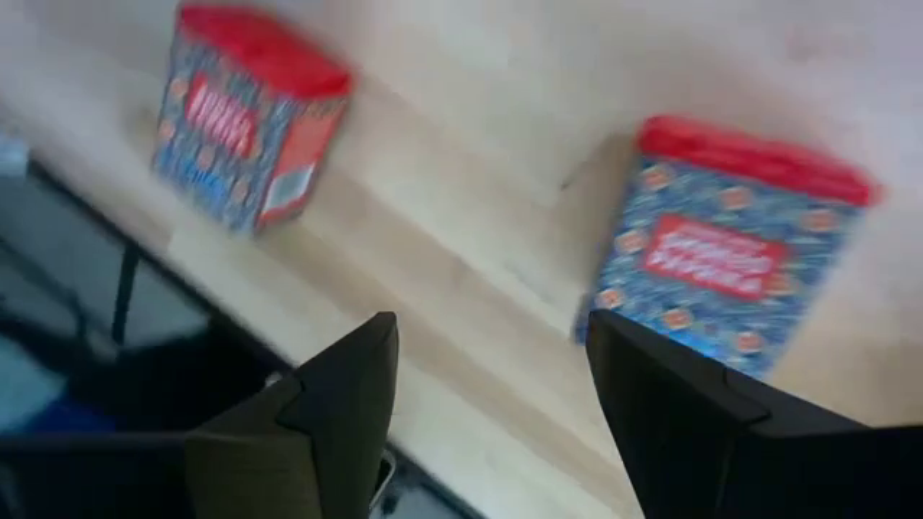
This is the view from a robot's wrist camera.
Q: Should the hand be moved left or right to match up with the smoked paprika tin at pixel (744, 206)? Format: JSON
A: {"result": "right"}
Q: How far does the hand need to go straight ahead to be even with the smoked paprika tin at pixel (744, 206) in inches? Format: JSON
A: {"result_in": 1.4}
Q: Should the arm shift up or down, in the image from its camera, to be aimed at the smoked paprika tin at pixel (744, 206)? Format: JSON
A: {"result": "up"}
